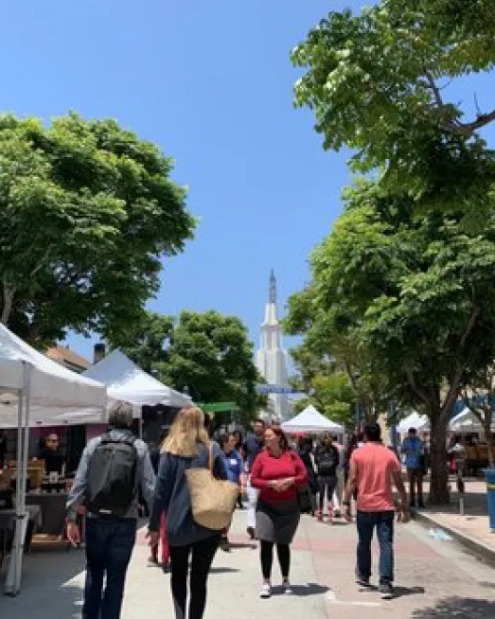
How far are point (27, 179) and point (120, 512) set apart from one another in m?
13.5

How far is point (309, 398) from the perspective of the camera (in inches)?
2591

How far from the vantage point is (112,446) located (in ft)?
18.6

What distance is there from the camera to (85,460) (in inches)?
225

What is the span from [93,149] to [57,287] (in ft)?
13.2

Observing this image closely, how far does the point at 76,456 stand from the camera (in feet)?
75.1

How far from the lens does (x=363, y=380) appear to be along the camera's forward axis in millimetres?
25134

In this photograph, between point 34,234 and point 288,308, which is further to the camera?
point 288,308

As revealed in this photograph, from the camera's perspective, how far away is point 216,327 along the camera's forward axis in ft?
195

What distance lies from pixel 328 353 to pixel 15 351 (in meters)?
28.6

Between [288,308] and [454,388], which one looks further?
[288,308]

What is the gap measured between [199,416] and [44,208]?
12819 millimetres

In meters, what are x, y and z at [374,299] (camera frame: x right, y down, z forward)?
(2.98, -0.23, 17.29)

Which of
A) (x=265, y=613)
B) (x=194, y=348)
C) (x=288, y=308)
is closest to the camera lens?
(x=265, y=613)

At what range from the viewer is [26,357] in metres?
8.33

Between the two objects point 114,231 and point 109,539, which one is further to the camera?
point 114,231

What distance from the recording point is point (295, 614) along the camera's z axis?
6891 millimetres

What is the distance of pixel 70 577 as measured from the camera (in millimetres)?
8817

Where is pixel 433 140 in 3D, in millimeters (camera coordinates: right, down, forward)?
(1925, -1744, 7613)

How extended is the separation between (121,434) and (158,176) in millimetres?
18284

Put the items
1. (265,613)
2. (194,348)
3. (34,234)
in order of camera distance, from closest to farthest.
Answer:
1. (265,613)
2. (34,234)
3. (194,348)

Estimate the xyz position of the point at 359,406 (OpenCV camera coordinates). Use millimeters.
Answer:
(6874, 5971, 45336)

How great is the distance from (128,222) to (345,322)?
23.3 feet
